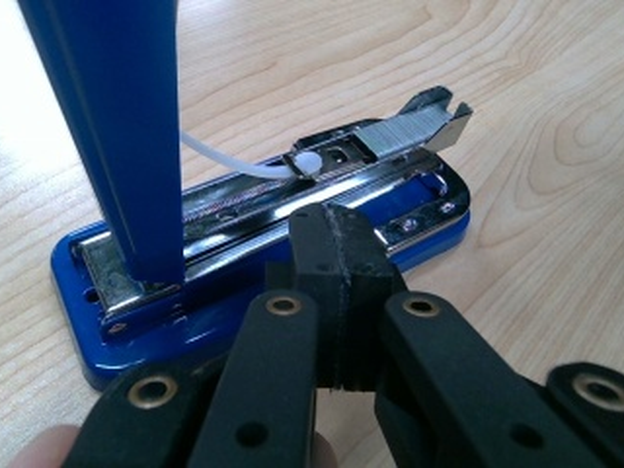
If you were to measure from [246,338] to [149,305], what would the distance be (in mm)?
45

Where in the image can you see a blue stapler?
(260,264)

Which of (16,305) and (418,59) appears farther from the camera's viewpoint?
(418,59)

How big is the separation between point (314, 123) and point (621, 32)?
10.33 inches

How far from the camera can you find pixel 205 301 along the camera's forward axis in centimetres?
10.2

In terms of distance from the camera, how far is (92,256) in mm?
105

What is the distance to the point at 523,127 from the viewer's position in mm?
214

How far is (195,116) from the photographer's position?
0.173 metres

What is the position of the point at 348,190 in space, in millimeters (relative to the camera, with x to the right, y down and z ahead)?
(11, -14, 135)

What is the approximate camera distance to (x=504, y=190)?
18.3cm

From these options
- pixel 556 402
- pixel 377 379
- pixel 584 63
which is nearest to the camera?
pixel 556 402

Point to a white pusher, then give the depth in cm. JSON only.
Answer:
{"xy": [305, 160], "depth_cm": 13.1}

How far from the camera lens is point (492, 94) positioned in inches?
8.92

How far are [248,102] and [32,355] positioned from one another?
12.8 centimetres

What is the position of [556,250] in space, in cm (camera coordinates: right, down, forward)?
(9.3, 0.6, 16.8)

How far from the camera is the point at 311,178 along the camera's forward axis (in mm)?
128

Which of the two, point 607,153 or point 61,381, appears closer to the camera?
point 61,381

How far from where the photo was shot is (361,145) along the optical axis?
14.2 centimetres
